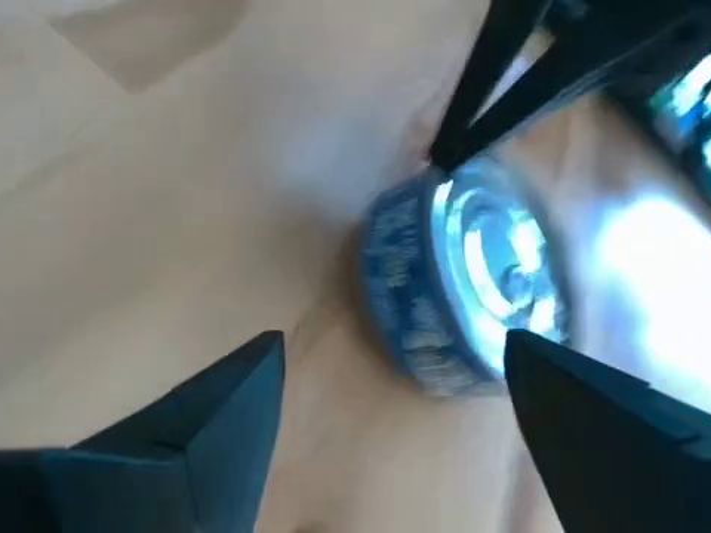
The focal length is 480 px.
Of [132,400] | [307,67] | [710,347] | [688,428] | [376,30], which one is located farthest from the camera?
[710,347]

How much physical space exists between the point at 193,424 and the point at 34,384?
63mm

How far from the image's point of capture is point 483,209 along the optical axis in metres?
0.17

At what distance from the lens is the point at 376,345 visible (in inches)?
6.31

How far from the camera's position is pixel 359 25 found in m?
0.24

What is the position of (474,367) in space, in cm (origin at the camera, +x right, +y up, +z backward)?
(3.5, -3.0, -14.1)

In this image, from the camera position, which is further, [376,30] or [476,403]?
[376,30]

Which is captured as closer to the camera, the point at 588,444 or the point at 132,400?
the point at 588,444

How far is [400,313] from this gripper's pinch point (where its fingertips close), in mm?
39

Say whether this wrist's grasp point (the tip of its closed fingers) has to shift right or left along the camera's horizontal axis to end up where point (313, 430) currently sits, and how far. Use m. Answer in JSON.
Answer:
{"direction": "left", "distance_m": 0.023}

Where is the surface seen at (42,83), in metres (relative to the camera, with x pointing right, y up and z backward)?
(-0.089, 0.052, -0.136)

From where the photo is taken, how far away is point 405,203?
0.15 metres

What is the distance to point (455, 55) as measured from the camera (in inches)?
11.18

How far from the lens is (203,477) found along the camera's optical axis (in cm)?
6.3

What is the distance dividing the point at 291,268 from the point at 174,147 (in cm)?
5.3

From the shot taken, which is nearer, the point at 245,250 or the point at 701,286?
the point at 245,250

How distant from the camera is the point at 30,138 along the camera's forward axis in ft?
0.42

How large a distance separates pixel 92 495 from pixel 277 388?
0.185 ft

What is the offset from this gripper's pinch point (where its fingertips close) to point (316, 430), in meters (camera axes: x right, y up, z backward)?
(-0.022, -0.027, -0.027)

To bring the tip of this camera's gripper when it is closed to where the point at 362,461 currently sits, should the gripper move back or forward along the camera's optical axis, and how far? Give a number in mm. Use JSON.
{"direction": "forward", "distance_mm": 31}

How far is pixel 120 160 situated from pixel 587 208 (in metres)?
0.26

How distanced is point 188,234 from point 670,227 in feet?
1.16

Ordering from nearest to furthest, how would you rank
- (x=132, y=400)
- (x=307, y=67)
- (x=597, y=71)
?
(x=132, y=400) < (x=597, y=71) < (x=307, y=67)

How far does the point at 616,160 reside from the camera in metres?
0.35

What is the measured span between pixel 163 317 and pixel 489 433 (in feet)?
0.38

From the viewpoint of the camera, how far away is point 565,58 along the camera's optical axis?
13.3 cm

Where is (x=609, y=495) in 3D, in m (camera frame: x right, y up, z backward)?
(0.037, -0.034, -0.070)
